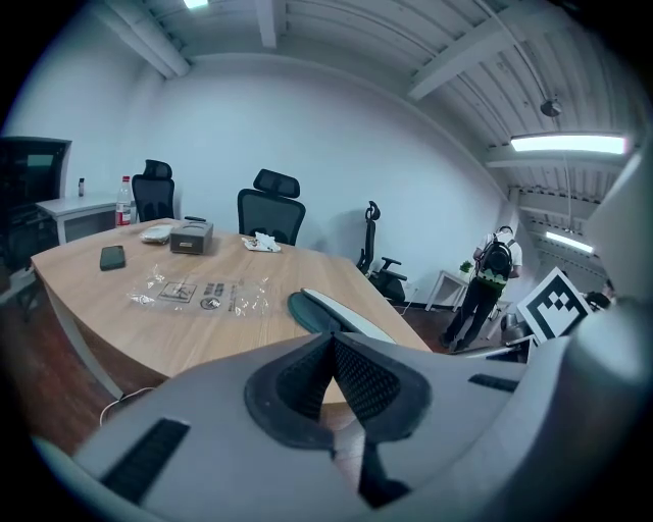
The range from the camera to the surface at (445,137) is 151 centimetres.
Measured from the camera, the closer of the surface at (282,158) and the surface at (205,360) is the surface at (205,360).
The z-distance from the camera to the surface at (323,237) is 169 centimetres.
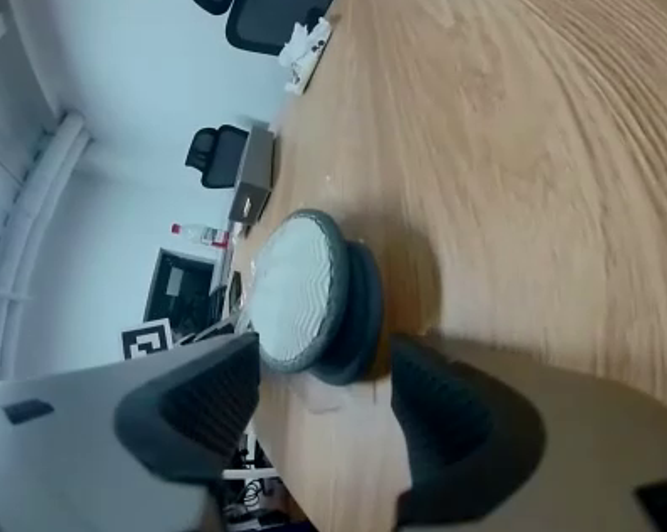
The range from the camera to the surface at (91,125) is 151 centimetres.
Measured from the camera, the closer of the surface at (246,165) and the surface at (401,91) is the surface at (401,91).
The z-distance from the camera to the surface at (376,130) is 19 centimetres.
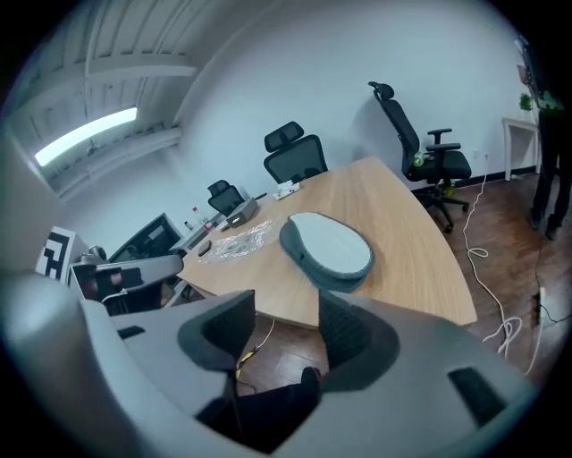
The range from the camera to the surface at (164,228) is 212 centimetres.
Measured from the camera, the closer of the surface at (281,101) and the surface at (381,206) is the surface at (381,206).
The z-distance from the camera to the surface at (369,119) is 99 centimetres.
